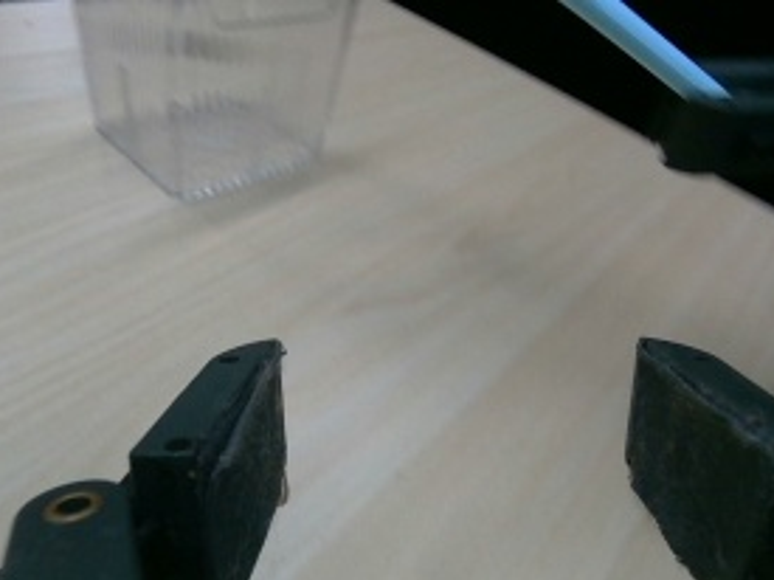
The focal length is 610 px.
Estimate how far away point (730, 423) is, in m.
0.073
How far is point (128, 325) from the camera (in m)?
0.244
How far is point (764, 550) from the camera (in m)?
0.069
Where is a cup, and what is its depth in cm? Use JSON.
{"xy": [209, 71], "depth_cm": 26.2}
